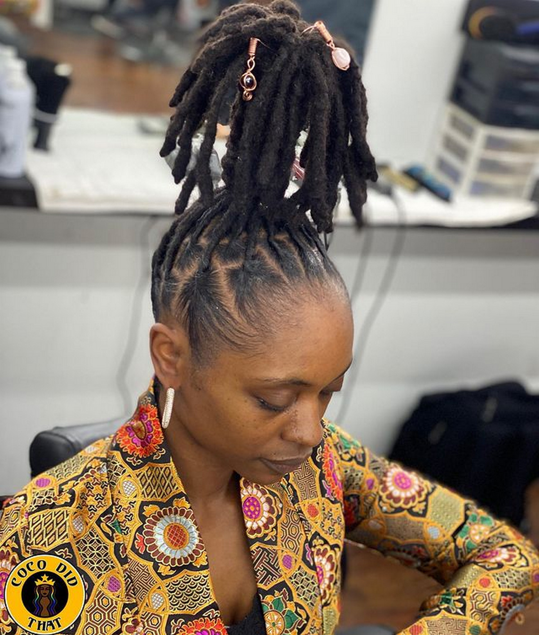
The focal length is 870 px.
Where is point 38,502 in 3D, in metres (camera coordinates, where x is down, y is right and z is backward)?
(0.21, -0.26, -1.00)

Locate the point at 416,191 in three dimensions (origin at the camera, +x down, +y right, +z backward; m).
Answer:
(-0.32, 0.37, -2.19)

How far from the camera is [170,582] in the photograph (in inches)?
39.7

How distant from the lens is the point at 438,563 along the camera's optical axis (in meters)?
1.28

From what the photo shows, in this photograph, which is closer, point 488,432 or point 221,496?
point 221,496

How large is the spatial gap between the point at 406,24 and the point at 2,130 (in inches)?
40.9

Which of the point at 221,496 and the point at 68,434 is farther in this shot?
the point at 68,434

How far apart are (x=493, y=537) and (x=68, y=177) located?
1.14 meters

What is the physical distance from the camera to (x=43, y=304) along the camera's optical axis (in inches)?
81.1

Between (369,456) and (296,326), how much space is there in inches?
17.7

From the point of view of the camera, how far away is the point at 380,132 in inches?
90.7

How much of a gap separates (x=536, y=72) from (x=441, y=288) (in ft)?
2.08

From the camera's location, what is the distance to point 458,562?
4.18 ft

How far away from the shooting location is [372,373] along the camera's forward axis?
252 cm

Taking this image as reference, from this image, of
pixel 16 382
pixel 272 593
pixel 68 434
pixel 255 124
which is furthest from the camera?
pixel 16 382

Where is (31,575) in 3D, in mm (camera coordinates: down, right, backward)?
(284, -262, -960)

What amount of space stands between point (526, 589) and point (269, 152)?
75 cm

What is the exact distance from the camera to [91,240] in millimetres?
2035

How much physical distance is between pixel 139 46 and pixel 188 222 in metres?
1.46

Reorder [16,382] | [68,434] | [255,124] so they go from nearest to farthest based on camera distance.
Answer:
1. [255,124]
2. [68,434]
3. [16,382]

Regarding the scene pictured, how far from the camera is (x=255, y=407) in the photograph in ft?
2.99

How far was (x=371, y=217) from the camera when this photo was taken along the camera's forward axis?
80.4 inches

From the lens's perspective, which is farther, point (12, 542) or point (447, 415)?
point (447, 415)
